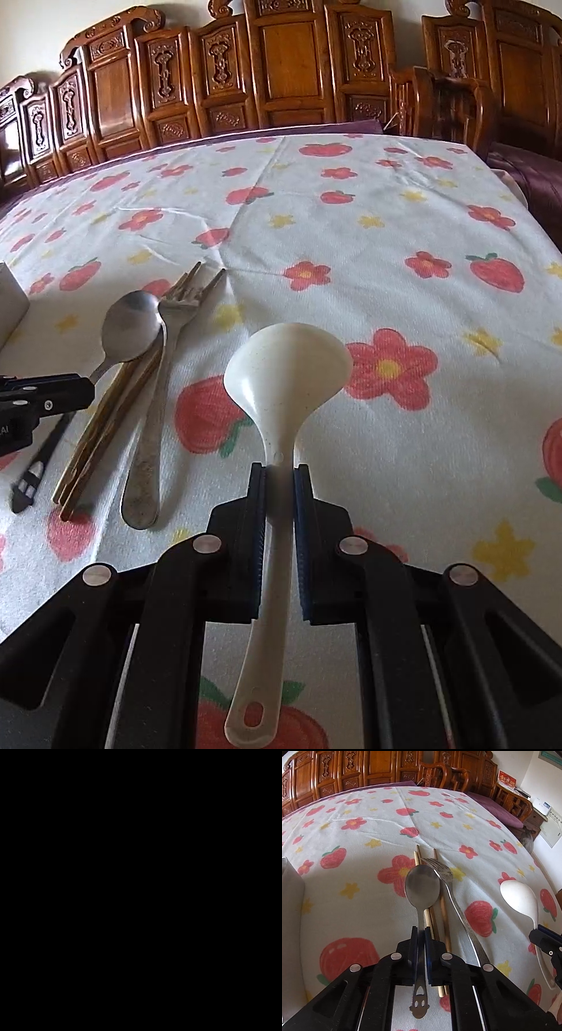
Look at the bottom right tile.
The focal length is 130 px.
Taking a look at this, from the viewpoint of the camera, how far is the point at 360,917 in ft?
0.45

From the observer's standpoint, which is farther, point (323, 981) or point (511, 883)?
point (511, 883)

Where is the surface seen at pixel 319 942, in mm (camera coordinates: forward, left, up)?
(110, 119, -57)

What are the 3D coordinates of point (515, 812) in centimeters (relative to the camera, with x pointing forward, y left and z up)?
(82.2, -85.0, 73.1)

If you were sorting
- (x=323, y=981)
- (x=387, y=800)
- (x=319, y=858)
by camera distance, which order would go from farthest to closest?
(x=387, y=800), (x=319, y=858), (x=323, y=981)

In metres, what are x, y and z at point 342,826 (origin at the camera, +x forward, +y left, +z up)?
(0.225, 0.173, 0.143)

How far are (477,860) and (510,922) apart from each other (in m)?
0.12

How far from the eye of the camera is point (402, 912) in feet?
0.48

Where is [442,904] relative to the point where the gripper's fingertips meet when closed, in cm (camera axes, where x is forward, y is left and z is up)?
(2.9, -2.5, 2.5)

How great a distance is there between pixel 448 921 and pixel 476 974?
0.280 ft

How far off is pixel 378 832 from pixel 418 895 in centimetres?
15.6

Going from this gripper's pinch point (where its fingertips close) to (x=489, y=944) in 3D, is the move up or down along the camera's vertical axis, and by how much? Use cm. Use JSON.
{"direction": "down", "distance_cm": 2.3}

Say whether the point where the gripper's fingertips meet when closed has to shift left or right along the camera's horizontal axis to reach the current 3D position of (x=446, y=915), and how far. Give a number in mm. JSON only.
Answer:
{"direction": "right", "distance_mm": 30}

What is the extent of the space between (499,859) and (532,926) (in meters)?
0.15

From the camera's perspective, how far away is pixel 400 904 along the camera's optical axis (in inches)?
5.92

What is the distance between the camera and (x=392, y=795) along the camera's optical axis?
0.34 m

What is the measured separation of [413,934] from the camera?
10.3cm

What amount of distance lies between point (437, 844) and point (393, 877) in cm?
10.3

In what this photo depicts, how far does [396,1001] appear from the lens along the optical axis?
3.69 inches

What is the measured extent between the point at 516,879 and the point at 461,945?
0.598 feet

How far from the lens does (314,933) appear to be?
0.11 m

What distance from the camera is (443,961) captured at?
72mm

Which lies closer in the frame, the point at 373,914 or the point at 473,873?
the point at 373,914

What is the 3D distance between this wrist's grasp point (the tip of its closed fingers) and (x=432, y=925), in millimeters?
18

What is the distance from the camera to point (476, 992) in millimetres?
57

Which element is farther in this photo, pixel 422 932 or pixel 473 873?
pixel 473 873

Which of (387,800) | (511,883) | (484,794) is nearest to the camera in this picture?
(511,883)
